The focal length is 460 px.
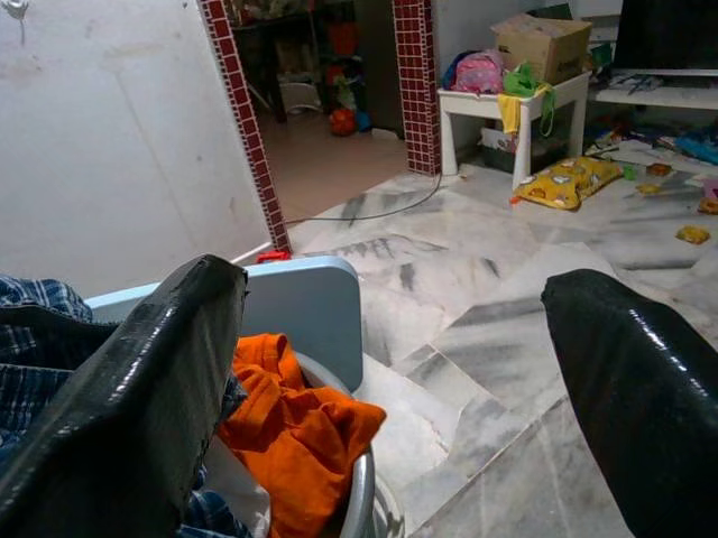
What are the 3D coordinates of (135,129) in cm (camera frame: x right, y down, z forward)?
(-61.8, -38.1, 126.5)

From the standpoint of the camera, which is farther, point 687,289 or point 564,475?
point 687,289

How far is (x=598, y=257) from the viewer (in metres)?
1.35

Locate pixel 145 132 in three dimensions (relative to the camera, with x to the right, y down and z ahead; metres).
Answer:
(-0.598, -0.376, 1.282)

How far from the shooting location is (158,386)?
6.2 centimetres

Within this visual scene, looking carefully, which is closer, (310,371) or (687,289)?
(310,371)

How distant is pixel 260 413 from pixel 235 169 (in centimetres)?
122.3

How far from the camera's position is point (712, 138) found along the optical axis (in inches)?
65.63

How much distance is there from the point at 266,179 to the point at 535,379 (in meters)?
1.01

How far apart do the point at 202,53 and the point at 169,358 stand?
1.45 m

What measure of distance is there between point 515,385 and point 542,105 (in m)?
1.08

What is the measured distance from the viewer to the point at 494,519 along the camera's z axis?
0.81 m

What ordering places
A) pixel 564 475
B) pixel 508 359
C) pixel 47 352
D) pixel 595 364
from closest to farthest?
pixel 595 364 → pixel 47 352 → pixel 564 475 → pixel 508 359

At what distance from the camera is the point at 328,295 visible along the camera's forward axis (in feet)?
1.58

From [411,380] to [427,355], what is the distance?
3.45 inches

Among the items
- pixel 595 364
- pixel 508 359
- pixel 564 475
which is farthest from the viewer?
pixel 508 359

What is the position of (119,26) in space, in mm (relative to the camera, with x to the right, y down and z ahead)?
(-616, -623, 1177)

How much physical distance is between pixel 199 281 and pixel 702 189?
1.92 m

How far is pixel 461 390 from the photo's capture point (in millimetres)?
1040

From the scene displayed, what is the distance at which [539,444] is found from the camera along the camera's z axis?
905 millimetres

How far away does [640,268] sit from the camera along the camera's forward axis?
127.6 centimetres

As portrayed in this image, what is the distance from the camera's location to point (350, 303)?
0.49 meters

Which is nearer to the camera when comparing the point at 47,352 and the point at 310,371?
the point at 47,352
